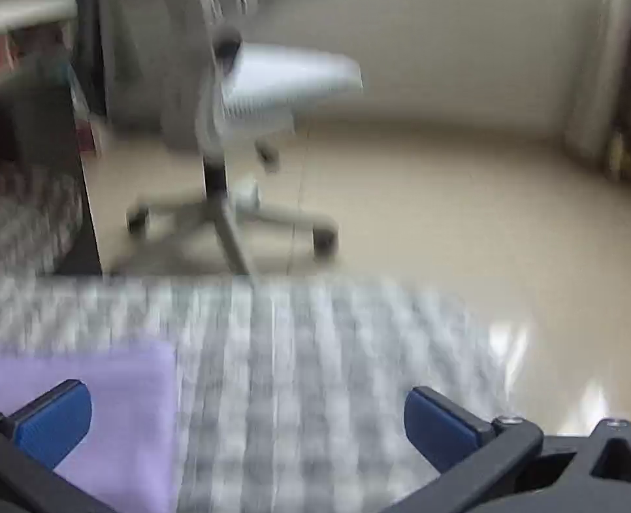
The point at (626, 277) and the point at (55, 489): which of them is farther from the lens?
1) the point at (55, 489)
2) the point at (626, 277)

2

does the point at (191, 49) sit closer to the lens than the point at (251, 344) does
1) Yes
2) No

2

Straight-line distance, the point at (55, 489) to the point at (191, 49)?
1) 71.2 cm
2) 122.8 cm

1

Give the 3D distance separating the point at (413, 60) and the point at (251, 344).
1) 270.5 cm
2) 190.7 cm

2

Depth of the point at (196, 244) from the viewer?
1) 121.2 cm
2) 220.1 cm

1

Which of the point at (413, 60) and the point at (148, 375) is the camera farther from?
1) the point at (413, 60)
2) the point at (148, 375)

1

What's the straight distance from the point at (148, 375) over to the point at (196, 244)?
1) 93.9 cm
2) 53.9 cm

1

